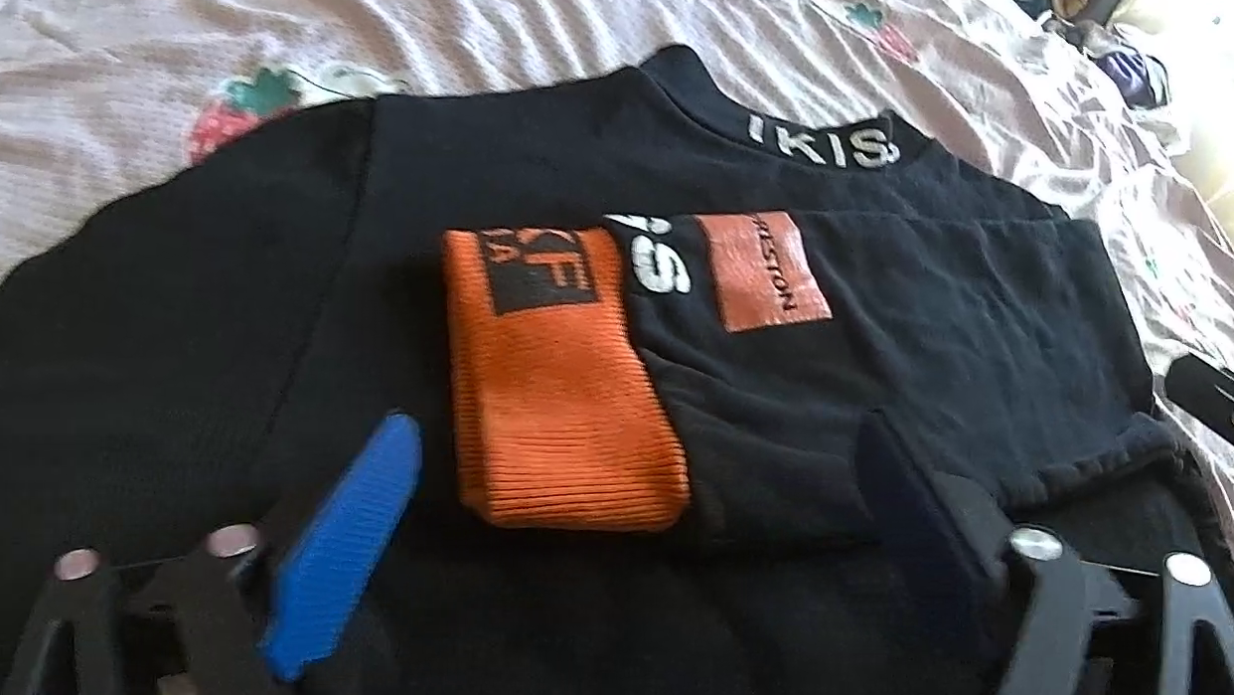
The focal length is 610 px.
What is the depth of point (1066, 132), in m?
0.403
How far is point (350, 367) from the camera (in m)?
0.141
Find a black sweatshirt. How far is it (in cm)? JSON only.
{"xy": [931, 320], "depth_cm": 21.5}
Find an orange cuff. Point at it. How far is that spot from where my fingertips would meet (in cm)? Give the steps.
Where the fingertips would meet: pixel (630, 416), depth ≈ 13.1 cm
Orange cuff: pixel (553, 390), depth ≈ 15.0 cm
Forward = object depth - fingertip depth = 15.0 - 13.1 = 1.9 cm
Right of the fingertips ≈ -1.9 cm
Down from the fingertips ≈ -0.1 cm
Total distance = sqrt(forward^2 + right^2 + down^2) = sqrt(1.9^2 + (-1.9)^2 + (-0.1)^2) = 2.7 cm
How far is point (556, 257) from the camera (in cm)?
17.2
